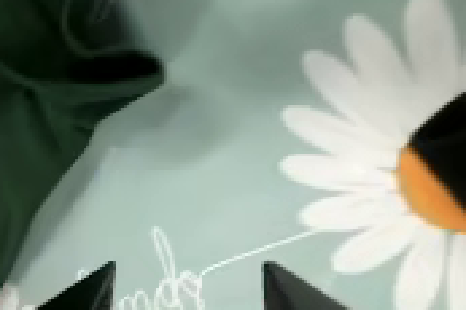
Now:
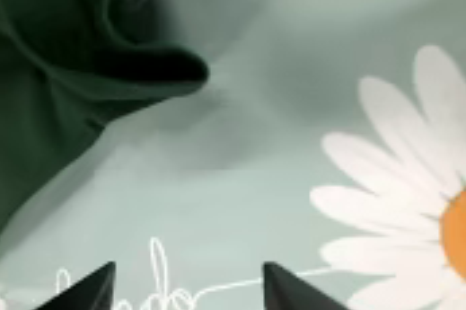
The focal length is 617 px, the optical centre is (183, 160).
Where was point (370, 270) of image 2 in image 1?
[345, 227]
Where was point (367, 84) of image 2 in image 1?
[311, 59]
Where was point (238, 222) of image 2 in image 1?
[223, 201]
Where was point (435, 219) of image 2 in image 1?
[390, 171]
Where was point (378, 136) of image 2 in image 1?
[328, 103]
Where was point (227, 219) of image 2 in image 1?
[214, 200]
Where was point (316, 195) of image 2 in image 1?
[285, 165]
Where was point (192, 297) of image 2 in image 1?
[198, 277]
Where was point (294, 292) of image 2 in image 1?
on the gripper
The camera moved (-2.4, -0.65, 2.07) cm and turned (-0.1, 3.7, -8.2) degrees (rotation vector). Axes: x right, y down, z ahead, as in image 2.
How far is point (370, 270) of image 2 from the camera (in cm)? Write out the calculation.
In image 1: (345, 227)
Lens distortion: small
Without the rotation = (345, 227) rotated by (0.1, -3.7, 8.2) degrees = (292, 244)
Parallax in x = 292 - 370 = -78 px
Pixels from centre = 292 - 183 = 109 px
Depth = (focal length * move right - pixels from centre * move ahead) / parallax = (617 * (-2.4) - 109 * 2.07) / (-78) = (-1480.8 - 225.63) / (-78) = -1706.43 / (-78) = 21.9 cm
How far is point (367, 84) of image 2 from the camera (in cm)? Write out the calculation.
In image 1: (311, 59)
Lens distortion: small
Without the rotation = (311, 59) rotated by (0.1, -3.7, 8.2) degrees = (283, 75)
Parallax in x = 283 - 367 = -84 px
Pixels from centre = 283 - 183 = 100 px
Depth = (focal length * move right - pixels from centre * move ahead) / parallax = (617 * (-2.4) - 100 * 2.07) / (-84) = (-1480.8 - 207) / (-84) = -1687.8 / (-84) = 20.1 cm
